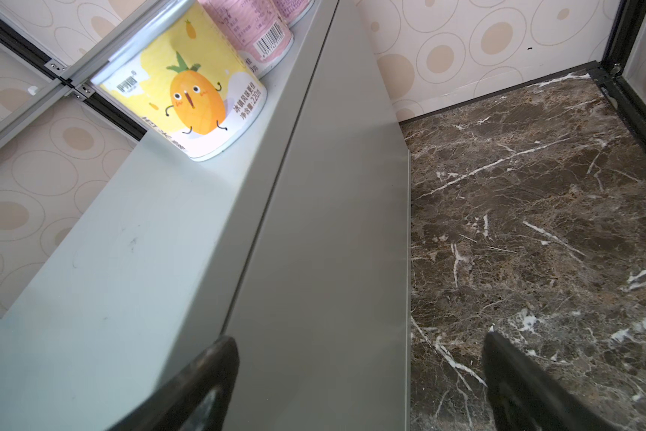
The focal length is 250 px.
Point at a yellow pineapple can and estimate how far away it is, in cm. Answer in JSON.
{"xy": [178, 77], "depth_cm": 13.5}
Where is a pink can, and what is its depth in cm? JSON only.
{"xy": [238, 5], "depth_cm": 18.1}
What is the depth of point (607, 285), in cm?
32.1
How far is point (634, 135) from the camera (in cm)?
41.7
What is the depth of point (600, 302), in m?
0.32
